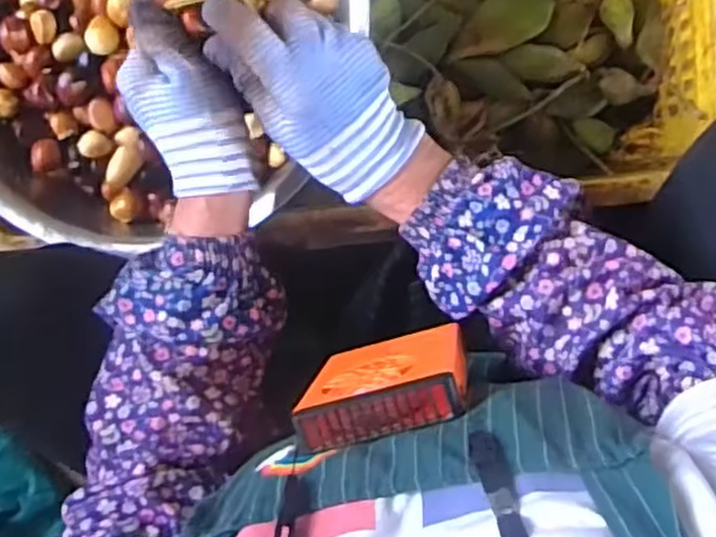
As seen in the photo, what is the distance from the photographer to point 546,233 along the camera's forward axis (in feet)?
1.36

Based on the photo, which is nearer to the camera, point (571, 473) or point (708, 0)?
point (571, 473)

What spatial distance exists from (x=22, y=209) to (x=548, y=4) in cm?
45.5

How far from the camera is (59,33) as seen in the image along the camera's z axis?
56.1 centimetres

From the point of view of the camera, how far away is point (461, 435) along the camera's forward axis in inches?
13.18

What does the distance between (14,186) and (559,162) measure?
46.2 centimetres

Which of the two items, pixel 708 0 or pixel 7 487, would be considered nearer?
pixel 708 0

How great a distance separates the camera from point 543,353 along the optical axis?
0.42m

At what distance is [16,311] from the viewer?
1.635ft

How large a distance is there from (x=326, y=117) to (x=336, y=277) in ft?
1.51

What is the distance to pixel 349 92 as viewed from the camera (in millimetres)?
408

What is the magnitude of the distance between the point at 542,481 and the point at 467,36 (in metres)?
0.44

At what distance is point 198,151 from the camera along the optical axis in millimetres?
426

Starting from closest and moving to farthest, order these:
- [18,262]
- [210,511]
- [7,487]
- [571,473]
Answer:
[571,473]
[210,511]
[18,262]
[7,487]

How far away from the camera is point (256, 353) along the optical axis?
1.555ft

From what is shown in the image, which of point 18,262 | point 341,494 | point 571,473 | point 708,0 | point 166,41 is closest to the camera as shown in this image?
point 571,473

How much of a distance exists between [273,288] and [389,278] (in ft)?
0.44

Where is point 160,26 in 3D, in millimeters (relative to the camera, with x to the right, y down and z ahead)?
(-111, -137, 410)

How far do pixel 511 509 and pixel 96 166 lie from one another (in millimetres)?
430

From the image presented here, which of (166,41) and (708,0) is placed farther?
(708,0)

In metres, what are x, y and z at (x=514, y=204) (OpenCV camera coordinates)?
(0.089, -0.037, 0.413)

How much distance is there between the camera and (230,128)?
1.399ft

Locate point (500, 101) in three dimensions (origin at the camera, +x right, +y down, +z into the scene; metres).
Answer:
(0.126, -0.147, 0.639)
